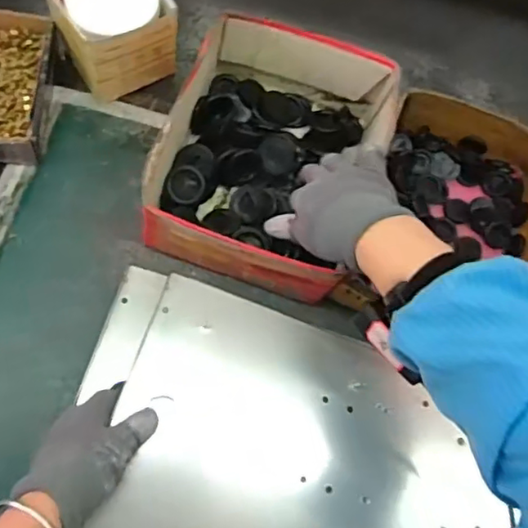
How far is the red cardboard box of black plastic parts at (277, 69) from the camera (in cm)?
60.6
